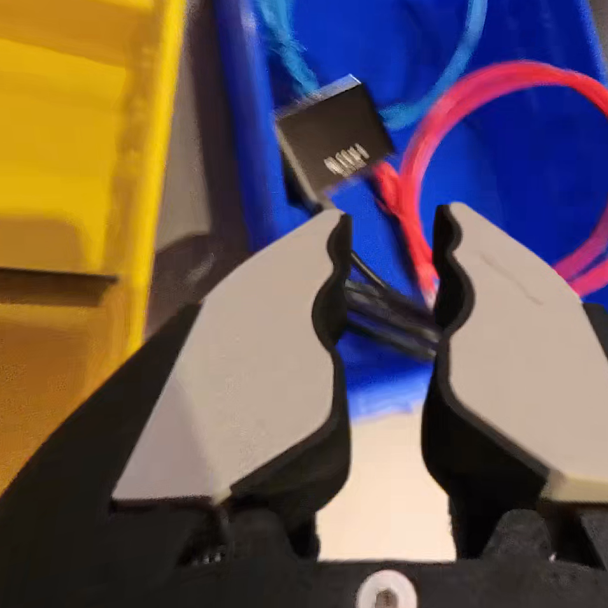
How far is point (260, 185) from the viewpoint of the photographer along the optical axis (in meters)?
0.236

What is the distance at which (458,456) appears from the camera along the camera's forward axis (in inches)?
2.81

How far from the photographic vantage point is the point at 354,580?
0.055 metres

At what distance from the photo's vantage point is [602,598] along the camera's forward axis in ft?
0.160

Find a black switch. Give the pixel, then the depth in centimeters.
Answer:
[336, 141], 28.3 centimeters

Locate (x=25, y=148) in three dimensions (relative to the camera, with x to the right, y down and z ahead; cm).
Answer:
(-12.6, -7.7, 26.8)

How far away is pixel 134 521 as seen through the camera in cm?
6.9

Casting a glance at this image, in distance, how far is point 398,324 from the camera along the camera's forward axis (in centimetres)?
26.9

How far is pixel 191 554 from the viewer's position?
0.218ft

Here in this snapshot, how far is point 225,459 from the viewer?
0.073 metres

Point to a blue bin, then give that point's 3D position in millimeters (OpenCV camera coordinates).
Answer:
[508, 167], at (152, -101, 342)

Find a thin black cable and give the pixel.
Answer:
(389,319)
